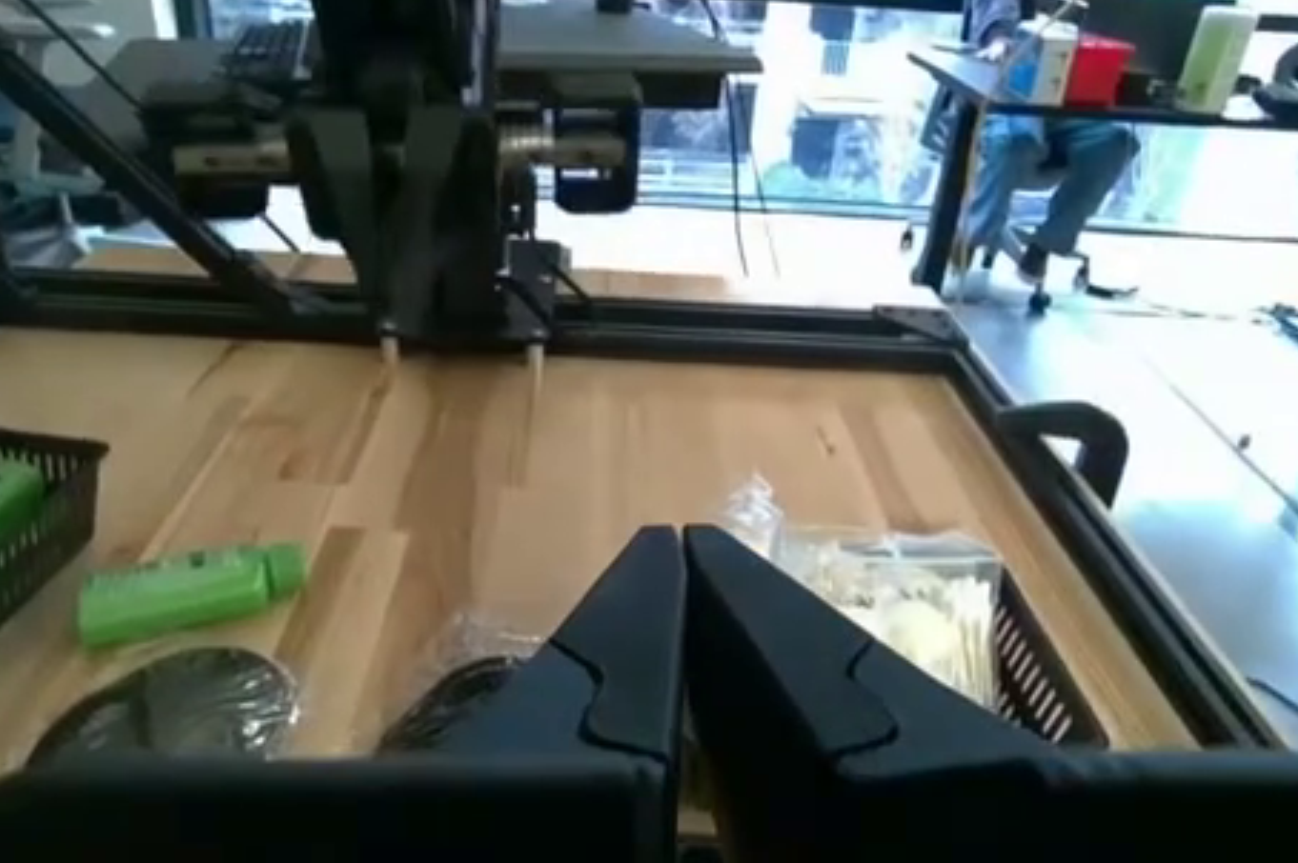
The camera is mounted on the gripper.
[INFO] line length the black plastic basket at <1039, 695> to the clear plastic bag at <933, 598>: 54 mm
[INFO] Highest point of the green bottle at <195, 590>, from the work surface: 28 mm
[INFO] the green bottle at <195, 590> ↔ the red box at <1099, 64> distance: 2262 mm
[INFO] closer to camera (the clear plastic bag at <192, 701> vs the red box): the clear plastic bag
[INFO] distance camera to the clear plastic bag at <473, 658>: 417 mm
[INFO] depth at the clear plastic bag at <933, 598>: 373 mm
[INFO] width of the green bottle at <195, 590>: 33 mm
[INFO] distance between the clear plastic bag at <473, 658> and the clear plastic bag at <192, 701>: 117 mm
